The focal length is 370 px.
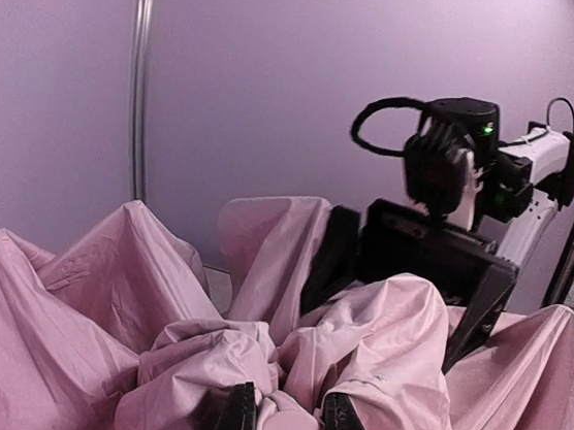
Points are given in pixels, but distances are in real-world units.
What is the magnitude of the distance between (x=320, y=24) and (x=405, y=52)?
0.169m

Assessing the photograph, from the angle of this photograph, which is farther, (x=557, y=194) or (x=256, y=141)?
(x=256, y=141)

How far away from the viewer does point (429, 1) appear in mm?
561

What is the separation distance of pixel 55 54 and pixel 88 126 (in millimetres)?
175

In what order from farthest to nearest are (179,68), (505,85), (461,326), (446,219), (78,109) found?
(179,68) → (78,109) → (505,85) → (446,219) → (461,326)

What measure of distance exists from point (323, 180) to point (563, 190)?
1.494 ft

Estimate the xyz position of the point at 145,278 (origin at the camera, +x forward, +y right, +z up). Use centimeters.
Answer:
(21.5, -8.9, -4.0)

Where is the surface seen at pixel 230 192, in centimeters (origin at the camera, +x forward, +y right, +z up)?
(80.8, -12.5, 5.1)

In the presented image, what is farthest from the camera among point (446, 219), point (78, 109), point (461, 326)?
point (78, 109)

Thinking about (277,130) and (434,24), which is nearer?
(434,24)

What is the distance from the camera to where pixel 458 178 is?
0.199 metres

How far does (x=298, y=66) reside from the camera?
0.675 m

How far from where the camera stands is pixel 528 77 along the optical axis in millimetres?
551

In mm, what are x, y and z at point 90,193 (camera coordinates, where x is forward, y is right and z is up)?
(710, -424, 49)

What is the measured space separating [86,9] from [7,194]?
377 millimetres

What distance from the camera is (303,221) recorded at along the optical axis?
0.772 ft

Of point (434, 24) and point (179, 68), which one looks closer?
point (434, 24)

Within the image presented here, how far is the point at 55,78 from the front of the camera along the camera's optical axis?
0.541 metres

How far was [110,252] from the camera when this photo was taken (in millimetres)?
223

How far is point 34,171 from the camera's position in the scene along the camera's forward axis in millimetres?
547

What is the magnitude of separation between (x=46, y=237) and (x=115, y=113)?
0.307m

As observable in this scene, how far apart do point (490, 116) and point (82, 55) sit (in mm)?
693

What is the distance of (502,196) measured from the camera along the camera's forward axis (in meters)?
0.320
